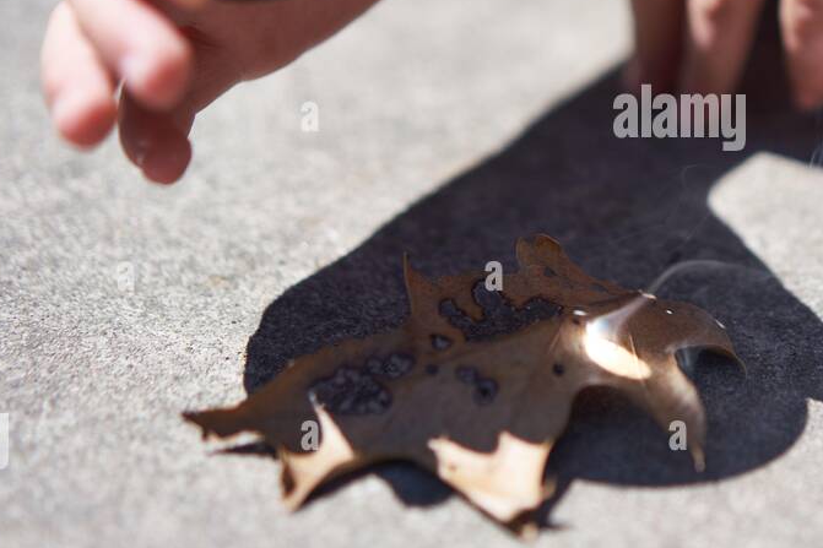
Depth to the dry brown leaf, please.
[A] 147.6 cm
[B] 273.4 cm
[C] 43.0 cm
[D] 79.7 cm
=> [C]
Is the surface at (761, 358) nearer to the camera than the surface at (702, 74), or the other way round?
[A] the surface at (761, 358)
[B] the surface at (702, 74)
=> [A]
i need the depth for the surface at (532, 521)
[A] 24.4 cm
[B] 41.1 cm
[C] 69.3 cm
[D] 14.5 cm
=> [B]
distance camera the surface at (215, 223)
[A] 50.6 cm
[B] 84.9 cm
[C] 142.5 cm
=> [A]
